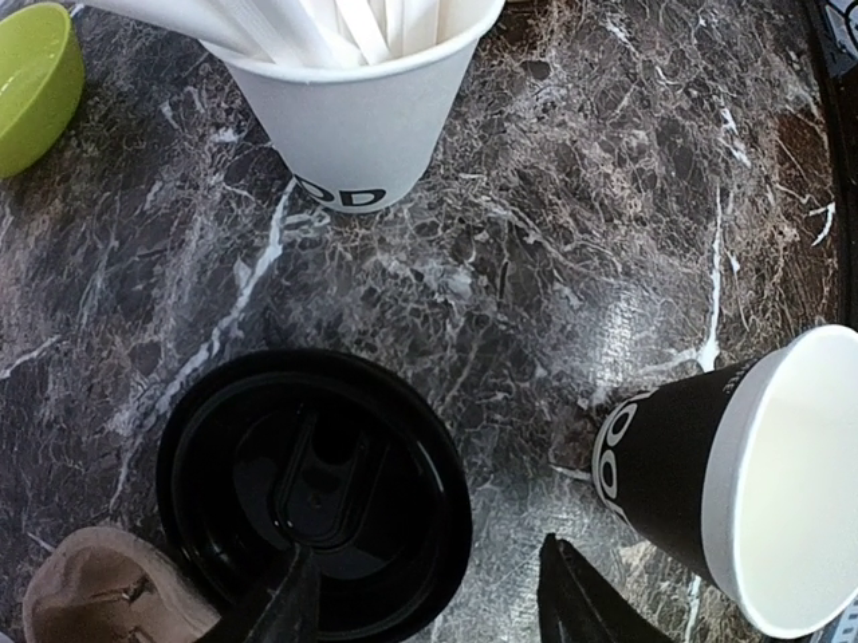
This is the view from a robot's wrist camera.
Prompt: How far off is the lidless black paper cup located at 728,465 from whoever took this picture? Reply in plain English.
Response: Close to 8.7 centimetres.

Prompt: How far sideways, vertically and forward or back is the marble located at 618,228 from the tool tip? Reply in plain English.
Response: Shift 9.5 centimetres to the right, 4.5 centimetres up and 14.7 centimetres forward.

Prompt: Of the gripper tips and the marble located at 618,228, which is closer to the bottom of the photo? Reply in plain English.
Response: The gripper tips are closer to the bottom edge than the marble located at 618,228.

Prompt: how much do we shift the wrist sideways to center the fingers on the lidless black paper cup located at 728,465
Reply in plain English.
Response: Probably 7.0 centimetres to the right.

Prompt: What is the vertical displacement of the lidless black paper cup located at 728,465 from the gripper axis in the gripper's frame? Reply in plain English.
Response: Roughly 2.1 centimetres up.

